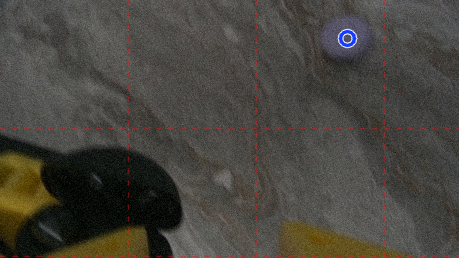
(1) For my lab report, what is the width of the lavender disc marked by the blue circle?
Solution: 0.049m
